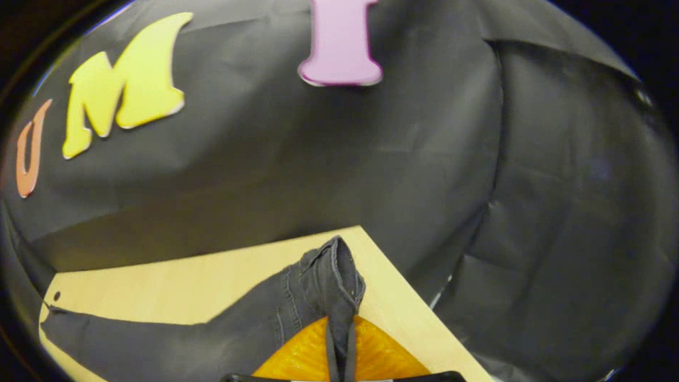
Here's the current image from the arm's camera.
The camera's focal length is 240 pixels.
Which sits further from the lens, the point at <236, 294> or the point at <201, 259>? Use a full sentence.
From the camera's viewpoint, the farther of the point at <201, 259> and the point at <236, 294> is the point at <201, 259>.
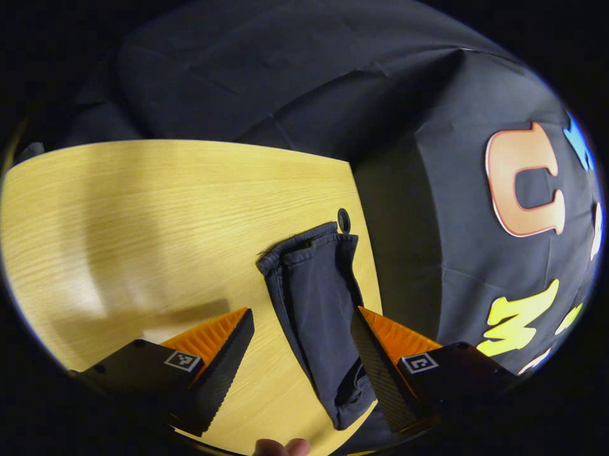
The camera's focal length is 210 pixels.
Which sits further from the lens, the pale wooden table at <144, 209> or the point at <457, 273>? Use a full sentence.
From the camera's viewpoint, the farther of the point at <457, 273> and the pale wooden table at <144, 209> is the point at <457, 273>.
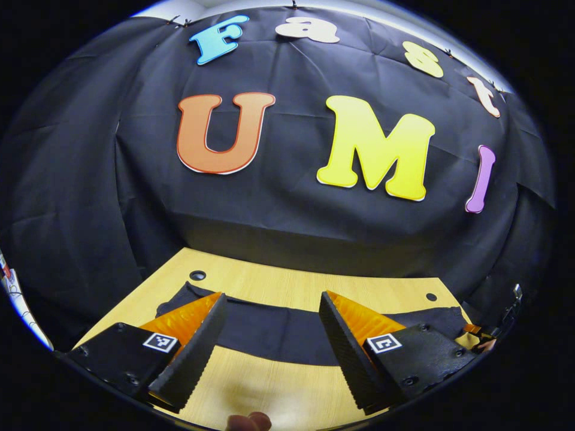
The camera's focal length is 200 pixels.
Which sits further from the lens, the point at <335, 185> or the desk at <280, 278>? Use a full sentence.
From the camera's viewpoint, the farther of the desk at <280, 278> and the point at <335, 185> is the desk at <280, 278>.
